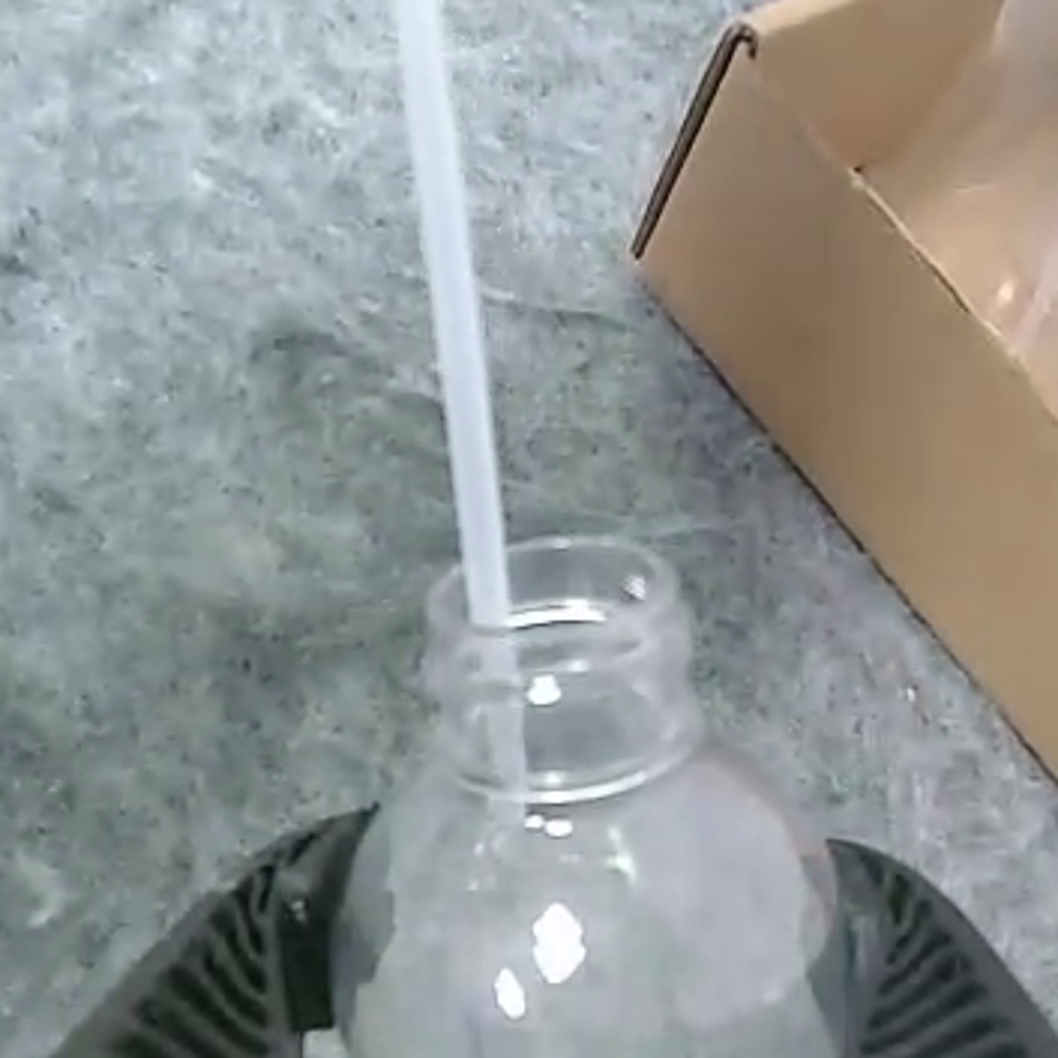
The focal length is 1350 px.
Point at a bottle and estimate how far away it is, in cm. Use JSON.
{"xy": [591, 945], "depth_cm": 11.3}
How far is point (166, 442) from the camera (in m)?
0.203
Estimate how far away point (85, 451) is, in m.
0.200
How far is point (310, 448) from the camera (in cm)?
20.9
